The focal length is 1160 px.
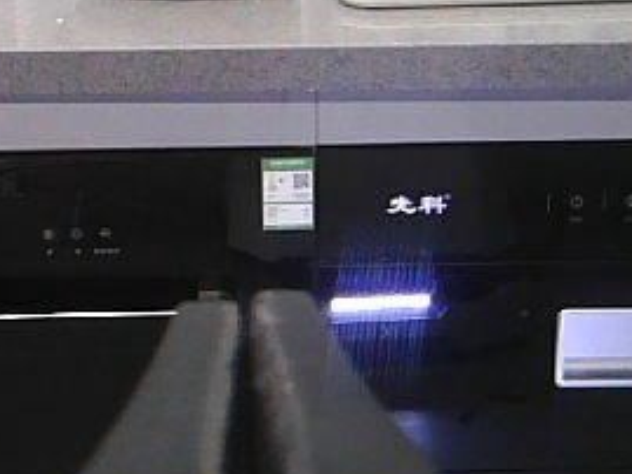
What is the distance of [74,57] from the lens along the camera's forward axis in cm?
92.9

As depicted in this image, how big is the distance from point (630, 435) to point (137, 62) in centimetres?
56.1

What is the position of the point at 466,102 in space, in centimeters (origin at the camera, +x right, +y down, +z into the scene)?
(12.5, -11.2, 97.4)

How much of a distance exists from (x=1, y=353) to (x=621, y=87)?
0.571m

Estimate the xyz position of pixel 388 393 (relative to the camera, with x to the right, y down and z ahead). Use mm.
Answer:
(64, 138, 1078)

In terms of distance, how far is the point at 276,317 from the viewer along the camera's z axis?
0.368 ft

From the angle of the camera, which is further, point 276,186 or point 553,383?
point 553,383

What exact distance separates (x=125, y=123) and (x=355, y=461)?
0.894 metres

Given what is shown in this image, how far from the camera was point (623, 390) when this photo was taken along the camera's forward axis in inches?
43.11

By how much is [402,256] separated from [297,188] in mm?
112

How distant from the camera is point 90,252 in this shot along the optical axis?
39.50 inches

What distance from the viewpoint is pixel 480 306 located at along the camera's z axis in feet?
3.451

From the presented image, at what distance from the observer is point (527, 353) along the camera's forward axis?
107.3 centimetres

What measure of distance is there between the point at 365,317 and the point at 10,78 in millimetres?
371

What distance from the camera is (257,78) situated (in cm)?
94.6

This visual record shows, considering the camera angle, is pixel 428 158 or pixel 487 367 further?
pixel 487 367

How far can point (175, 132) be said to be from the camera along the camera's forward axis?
0.968 m

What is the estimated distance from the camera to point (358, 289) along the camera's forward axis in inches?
40.81

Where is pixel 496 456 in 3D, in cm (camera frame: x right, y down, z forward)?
(16.2, 19.6, 111.2)

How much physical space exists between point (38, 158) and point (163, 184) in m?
0.107
